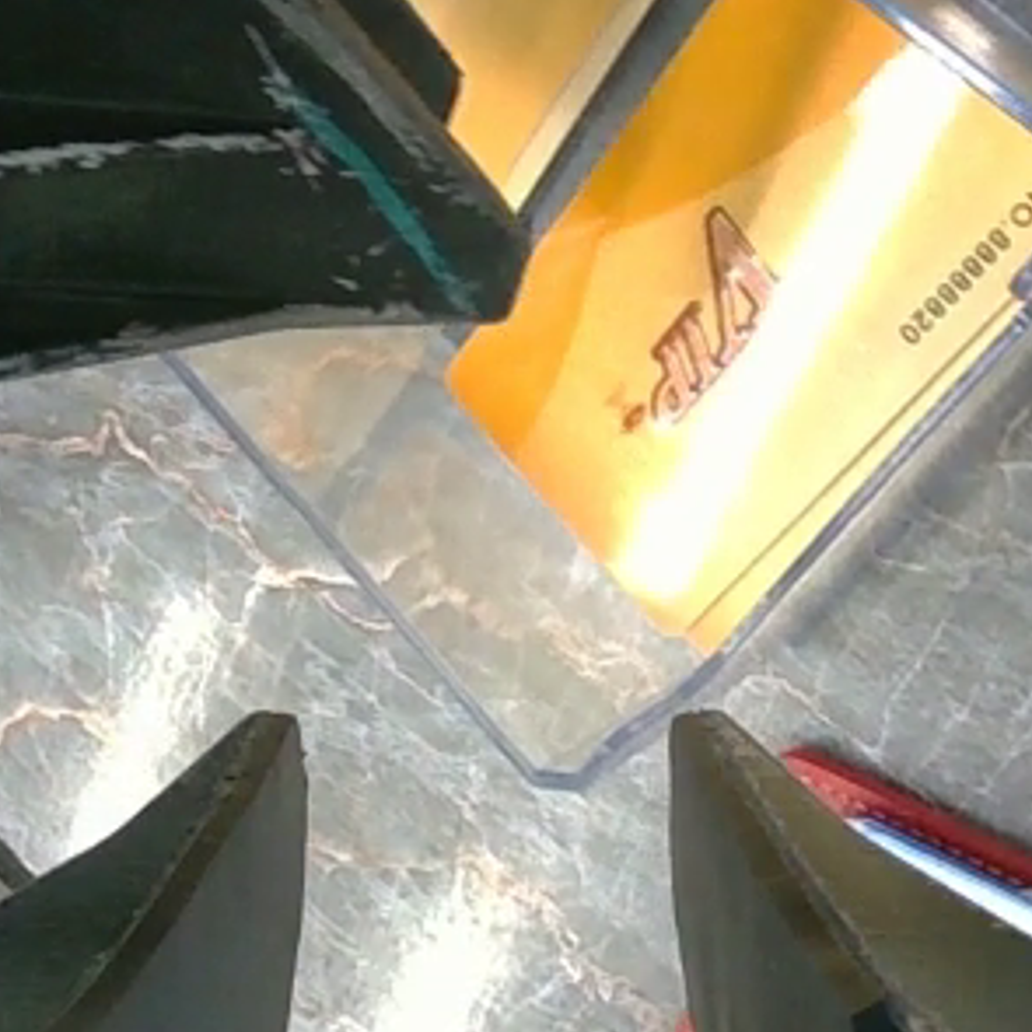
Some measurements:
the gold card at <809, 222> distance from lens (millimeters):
198
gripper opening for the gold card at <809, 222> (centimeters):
5.7
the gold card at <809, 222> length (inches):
3.2
